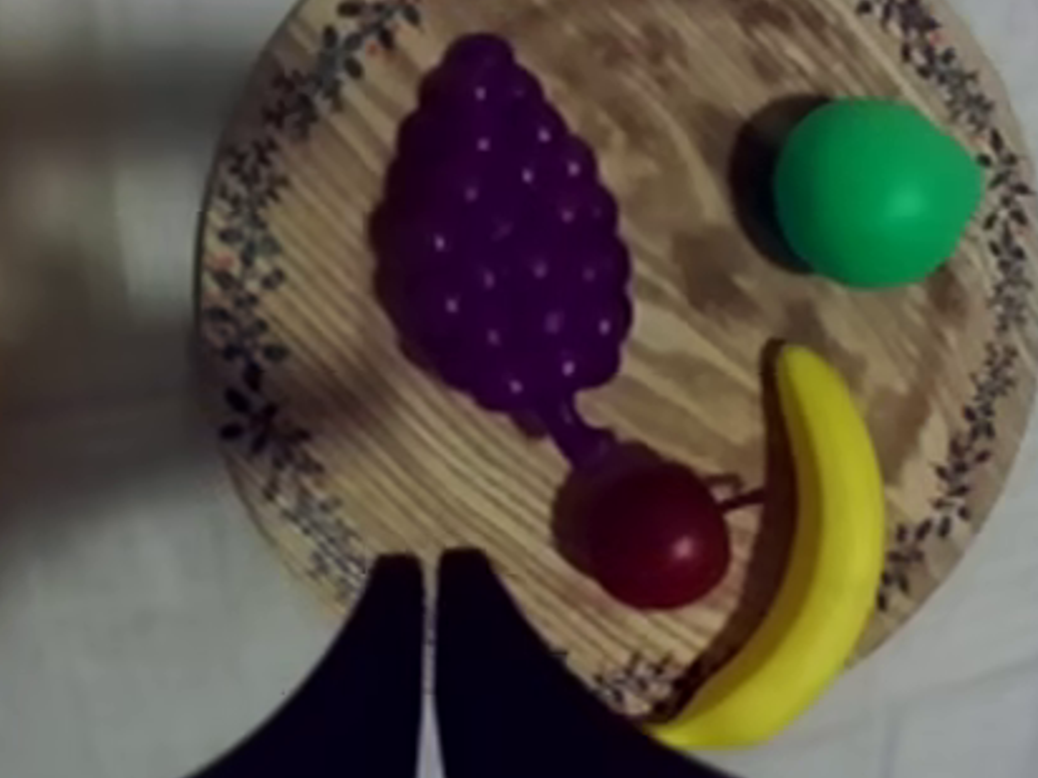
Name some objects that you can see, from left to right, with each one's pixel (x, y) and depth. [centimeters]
- purple toy grapes: [505, 263]; 28.0 cm
- red toy cherry: [658, 537]; 30.1 cm
- yellow toy banana: [827, 595]; 31.1 cm
- green toy lime: [872, 192]; 27.6 cm

